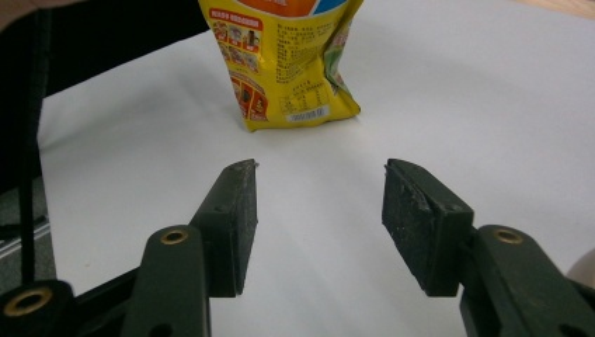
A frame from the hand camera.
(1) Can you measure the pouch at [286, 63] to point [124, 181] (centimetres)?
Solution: 16.2 cm
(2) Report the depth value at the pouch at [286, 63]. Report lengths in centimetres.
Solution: 20.1 cm
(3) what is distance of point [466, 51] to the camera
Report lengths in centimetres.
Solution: 29.6 cm
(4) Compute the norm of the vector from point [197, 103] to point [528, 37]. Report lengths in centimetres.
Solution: 33.0 cm
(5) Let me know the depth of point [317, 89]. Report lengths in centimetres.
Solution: 22.3 cm
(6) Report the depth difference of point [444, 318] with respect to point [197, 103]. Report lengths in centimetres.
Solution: -14.5 cm
